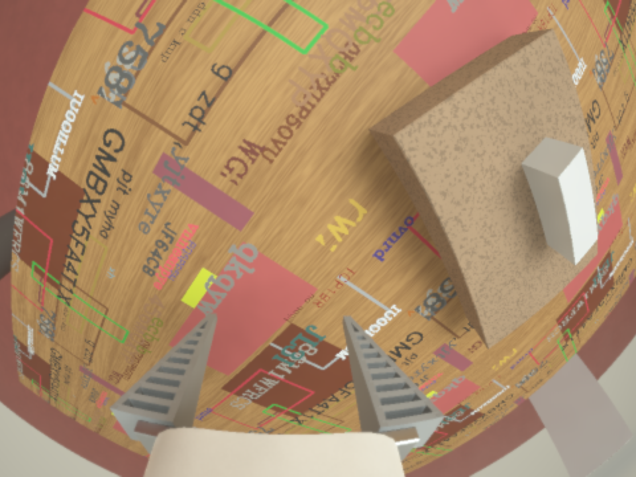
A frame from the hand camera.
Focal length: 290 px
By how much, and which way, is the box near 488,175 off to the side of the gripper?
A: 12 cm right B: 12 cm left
A

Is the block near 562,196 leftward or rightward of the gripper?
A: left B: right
B

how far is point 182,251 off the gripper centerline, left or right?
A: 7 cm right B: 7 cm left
B

